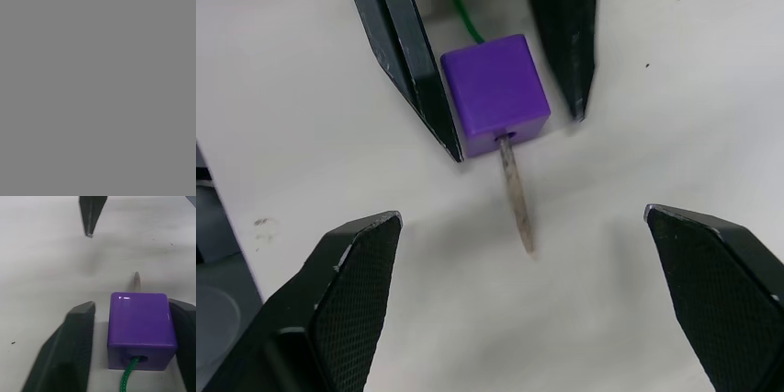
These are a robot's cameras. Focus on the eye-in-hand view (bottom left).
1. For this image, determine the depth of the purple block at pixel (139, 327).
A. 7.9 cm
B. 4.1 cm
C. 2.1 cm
A.
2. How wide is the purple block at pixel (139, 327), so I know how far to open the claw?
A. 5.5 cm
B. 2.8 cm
B.
